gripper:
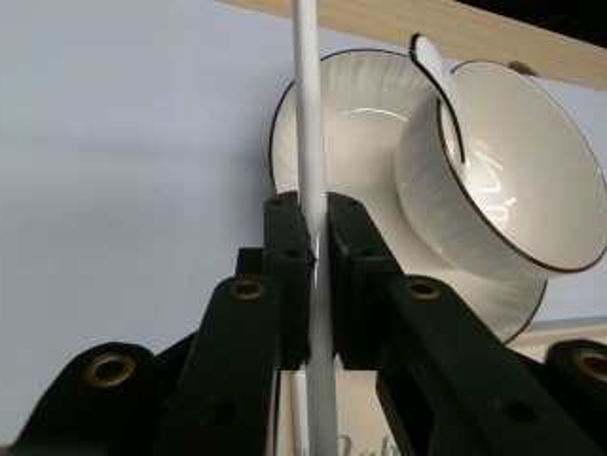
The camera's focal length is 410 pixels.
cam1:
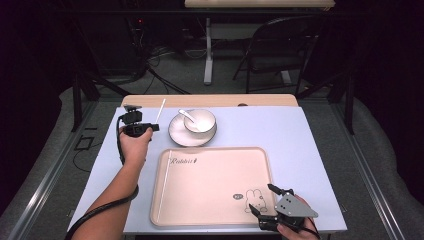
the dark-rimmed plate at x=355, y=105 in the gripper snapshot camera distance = 26.1 cm
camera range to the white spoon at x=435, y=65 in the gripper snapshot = 17.6 cm
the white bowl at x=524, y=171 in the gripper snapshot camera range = 24.6 cm
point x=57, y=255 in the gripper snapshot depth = 16.9 cm
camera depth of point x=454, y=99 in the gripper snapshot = 18.8 cm
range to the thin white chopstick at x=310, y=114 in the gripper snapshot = 11.0 cm
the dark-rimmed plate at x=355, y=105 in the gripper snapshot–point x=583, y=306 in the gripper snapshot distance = 21.3 cm
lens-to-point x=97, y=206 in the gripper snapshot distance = 18.3 cm
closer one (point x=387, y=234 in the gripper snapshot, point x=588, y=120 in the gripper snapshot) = point x=387, y=234 in the gripper snapshot
